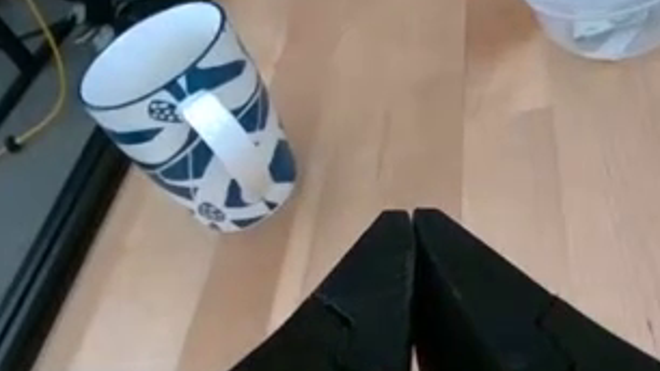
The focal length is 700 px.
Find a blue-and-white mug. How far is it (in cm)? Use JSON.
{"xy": [173, 89], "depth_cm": 32.2}
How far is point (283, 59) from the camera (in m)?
0.512
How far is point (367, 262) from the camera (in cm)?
8.5
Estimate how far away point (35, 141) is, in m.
2.606
